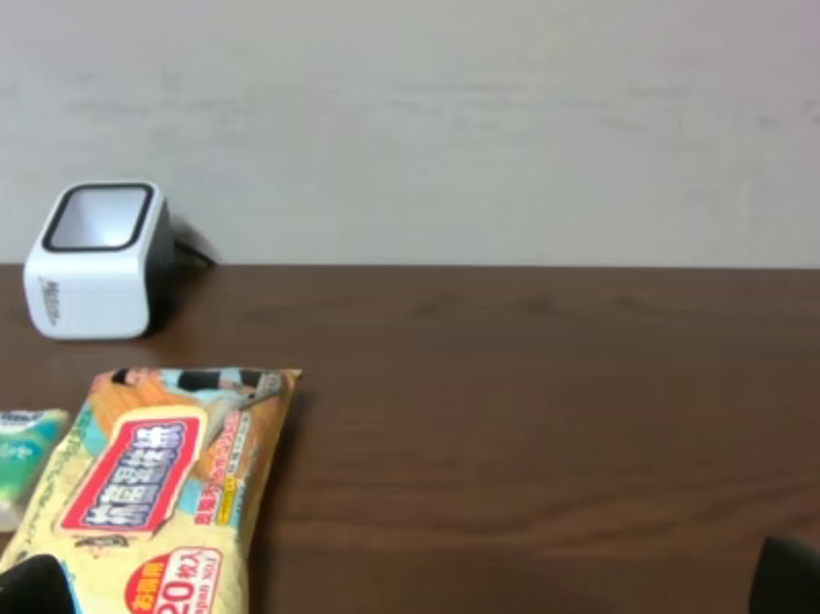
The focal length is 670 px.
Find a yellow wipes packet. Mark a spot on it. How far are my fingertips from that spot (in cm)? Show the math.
Where the fingertips would meet: at (397, 611), depth ≈ 9.5 cm
Yellow wipes packet: at (142, 512), depth ≈ 28.5 cm
Ahead = object depth − fingertip depth = 28.5 − 9.5 = 19.0 cm
Right of the fingertips ≈ -10.9 cm
Down from the fingertips ≈ 2.7 cm
Straight-line distance = √(ahead² + right² + down²) = √(19.0² + (-10.9)² + 2.7²) = 22.1 cm
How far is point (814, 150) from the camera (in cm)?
54.0
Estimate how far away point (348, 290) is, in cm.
56.2
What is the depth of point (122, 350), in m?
0.485
